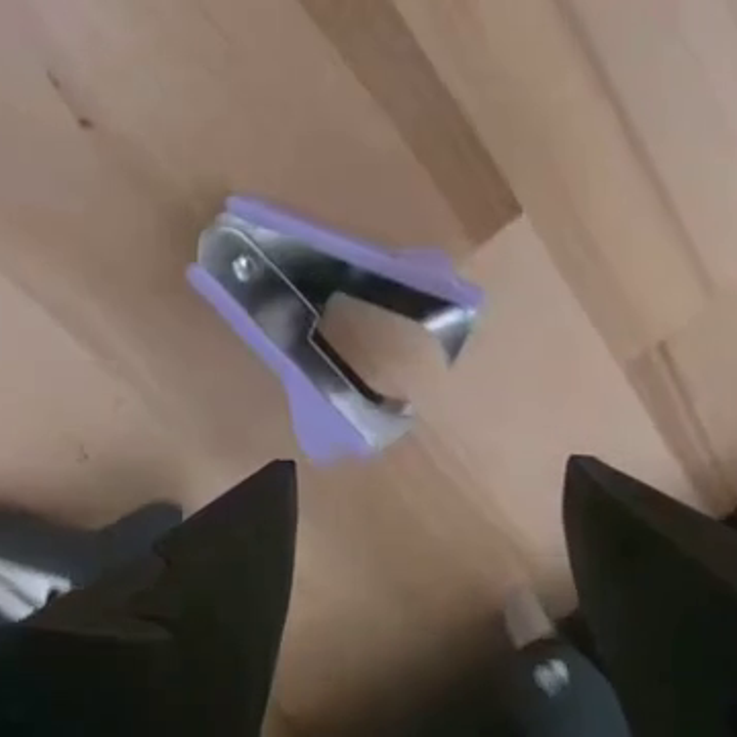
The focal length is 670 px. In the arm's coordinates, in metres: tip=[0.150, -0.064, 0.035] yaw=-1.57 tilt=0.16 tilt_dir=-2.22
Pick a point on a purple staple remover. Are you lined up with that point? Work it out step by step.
Purple staple remover: pixel (269, 293)
Where the gripper would land: (390, 354)
Gap right in the picture ≈ -0.027 m
Gap up in the picture ≈ 0.019 m
Picture right, in the arm's axes = (cos(yaw), sin(yaw)) = (cos(-1.57), sin(-1.57)) = (0.001, -1.000)
Picture up, in the arm's axes = (-sin(yaw), cos(yaw)) = (1.000, 0.001)
Move = gap right × picture right + gap up × picture up = -0.027 × (0.001, -1.000) + 0.019 × (1.000, 0.001) = (0.019, 0.027) m
Target = tip + move = (0.150, -0.064) + (0.019, 0.027) = (0.169, -0.037) m
Length of the move = √(0.019² + 0.027²) = 0.033 m
Lined up (within 0.02 m)? 0.033 ≥ 0.02, so no
